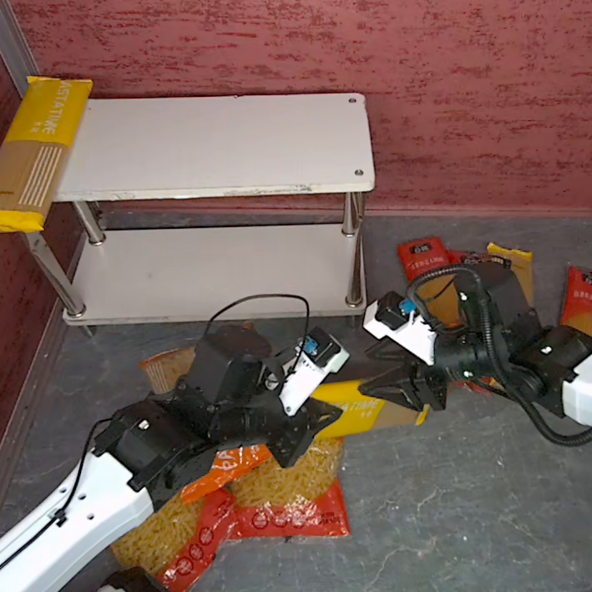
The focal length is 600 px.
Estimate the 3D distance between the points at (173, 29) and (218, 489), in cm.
70.1
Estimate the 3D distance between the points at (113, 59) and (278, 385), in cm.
66.1
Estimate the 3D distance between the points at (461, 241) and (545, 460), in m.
0.46
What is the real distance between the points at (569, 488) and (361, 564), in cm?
32.4
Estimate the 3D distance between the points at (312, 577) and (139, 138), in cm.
65.0
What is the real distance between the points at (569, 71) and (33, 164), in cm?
83.4
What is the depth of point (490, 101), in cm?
105.2
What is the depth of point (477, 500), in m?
0.88
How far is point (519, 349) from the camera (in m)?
0.63
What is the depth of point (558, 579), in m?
0.81
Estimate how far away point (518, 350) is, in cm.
62.7
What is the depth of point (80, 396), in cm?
98.3
